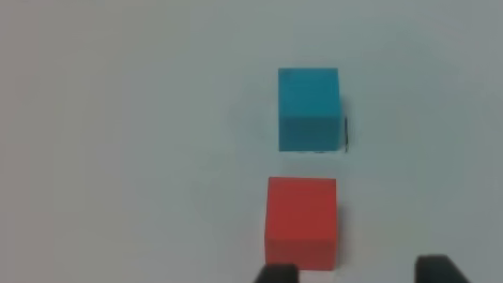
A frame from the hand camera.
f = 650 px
[request] Would you say the blue cube located at (x=307, y=106) is wider than 7 centimeters?
[reply] No.
[request] The blue cube located at (x=307, y=106) — depth? A rough figure will do.
[reply] It's about 42 centimeters away.
